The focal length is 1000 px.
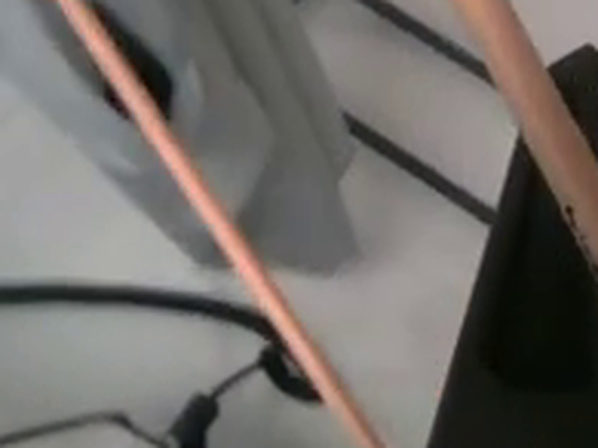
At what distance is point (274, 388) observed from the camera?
1065 mm

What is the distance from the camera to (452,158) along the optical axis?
112.2 centimetres

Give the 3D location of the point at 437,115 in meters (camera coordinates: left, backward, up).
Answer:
(-0.160, -1.139, 0.125)

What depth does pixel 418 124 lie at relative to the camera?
3.733 ft

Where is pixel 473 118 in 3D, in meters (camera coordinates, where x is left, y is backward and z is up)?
(-0.202, -1.130, 0.121)

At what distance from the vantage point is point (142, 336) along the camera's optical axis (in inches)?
42.92

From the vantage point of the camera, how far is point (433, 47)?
1160 millimetres

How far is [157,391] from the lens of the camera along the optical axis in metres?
1.070

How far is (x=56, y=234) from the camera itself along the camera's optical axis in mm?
1137

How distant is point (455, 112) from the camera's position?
113.7cm

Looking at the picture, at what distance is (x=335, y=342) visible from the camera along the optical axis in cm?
107.4

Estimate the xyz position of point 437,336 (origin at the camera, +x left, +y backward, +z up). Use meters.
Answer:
(-0.149, -1.064, -0.119)
